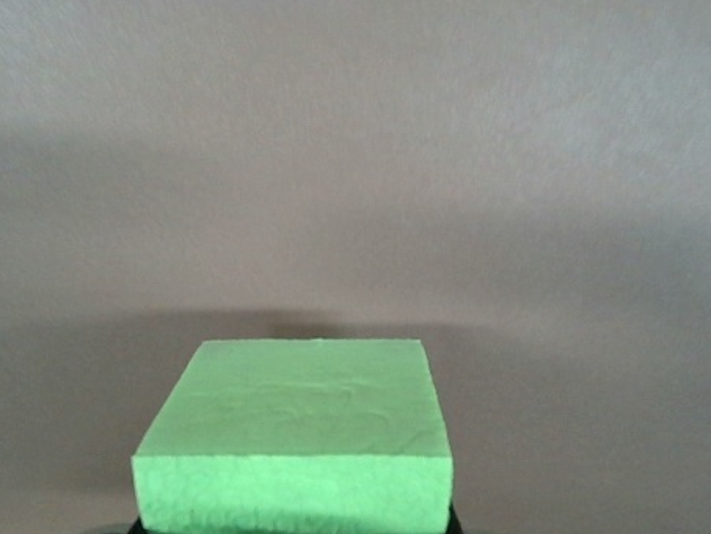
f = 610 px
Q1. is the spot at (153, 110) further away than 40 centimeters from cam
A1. No

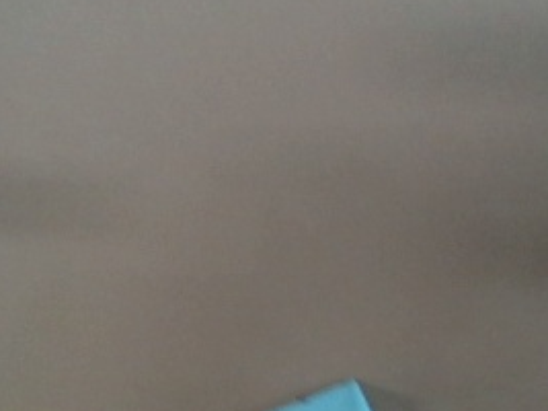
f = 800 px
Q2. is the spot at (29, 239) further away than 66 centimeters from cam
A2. No

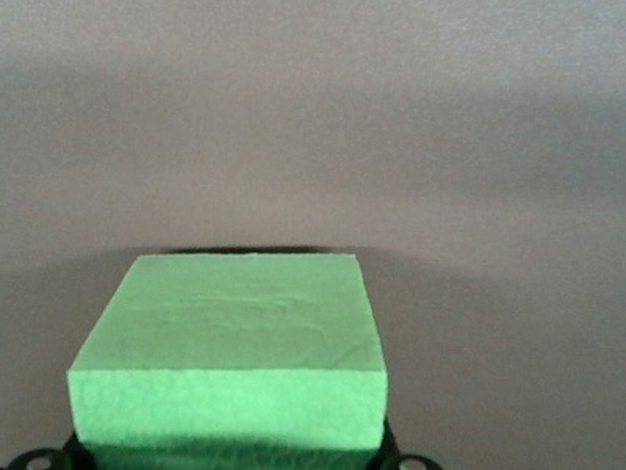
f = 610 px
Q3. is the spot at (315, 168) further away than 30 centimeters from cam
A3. No

